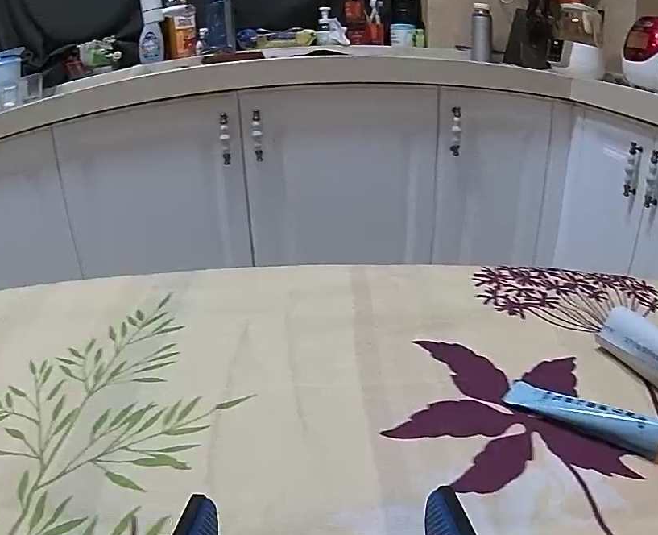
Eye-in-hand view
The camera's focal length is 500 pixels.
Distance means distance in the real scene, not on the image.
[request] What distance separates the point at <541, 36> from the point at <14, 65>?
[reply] The distance is about 1606 millimetres.
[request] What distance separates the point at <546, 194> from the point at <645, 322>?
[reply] The distance is about 1021 millimetres.
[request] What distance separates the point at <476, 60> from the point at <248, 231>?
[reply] The distance is about 956 millimetres.
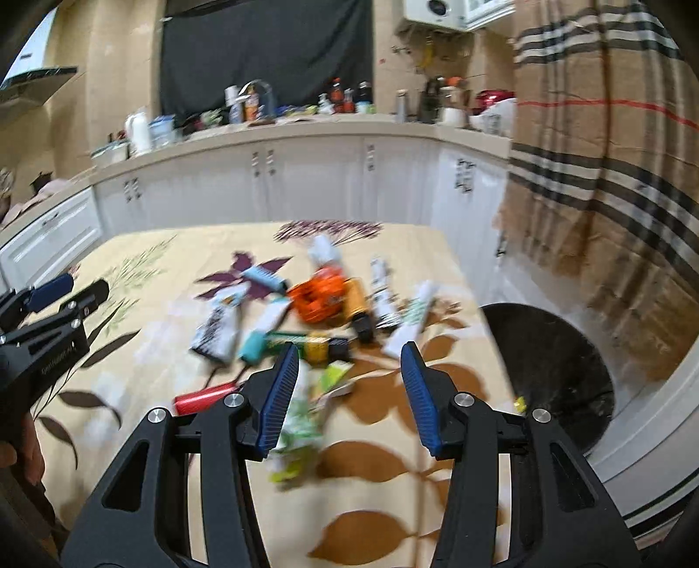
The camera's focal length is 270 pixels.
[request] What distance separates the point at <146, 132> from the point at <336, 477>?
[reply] The distance is about 1788 millimetres.
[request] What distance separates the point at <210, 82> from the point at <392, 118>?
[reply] The distance is about 1246 millimetres.
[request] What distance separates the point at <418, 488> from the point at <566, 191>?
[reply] The distance is about 531 millimetres.
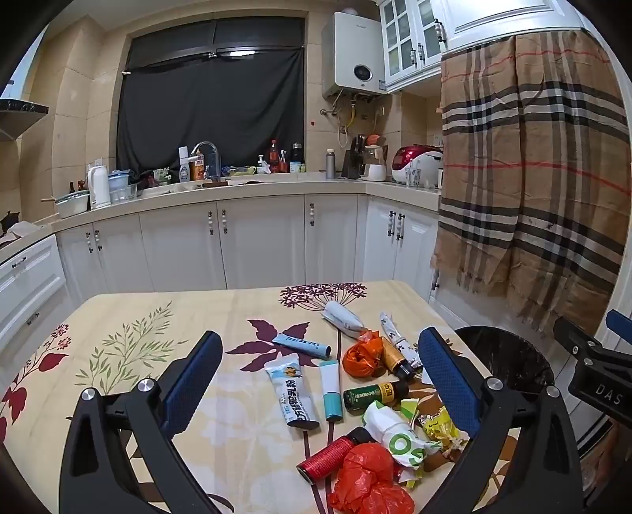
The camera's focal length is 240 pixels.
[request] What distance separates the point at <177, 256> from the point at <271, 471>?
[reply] The distance is about 1195 millimetres.
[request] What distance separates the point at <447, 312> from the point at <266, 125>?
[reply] The distance is about 1636 millimetres.
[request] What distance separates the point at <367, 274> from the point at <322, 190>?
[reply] The distance is about 548 millimetres.
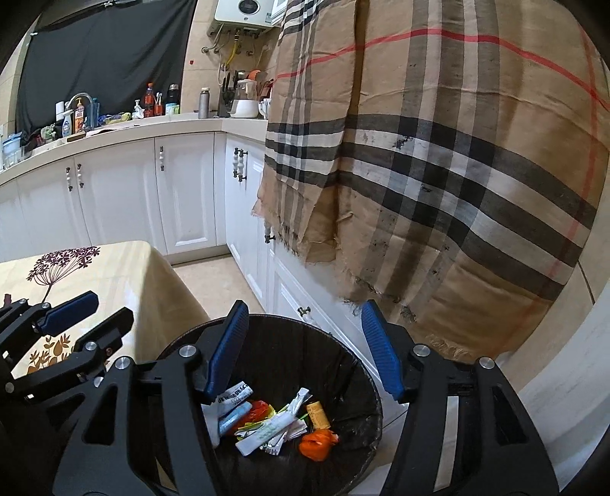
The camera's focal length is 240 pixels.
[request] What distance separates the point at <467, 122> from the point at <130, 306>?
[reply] The distance is about 384 millimetres.
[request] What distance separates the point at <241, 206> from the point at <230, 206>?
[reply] The distance is about 203 millimetres.
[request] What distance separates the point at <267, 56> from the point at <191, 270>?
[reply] The distance is about 1436 millimetres.
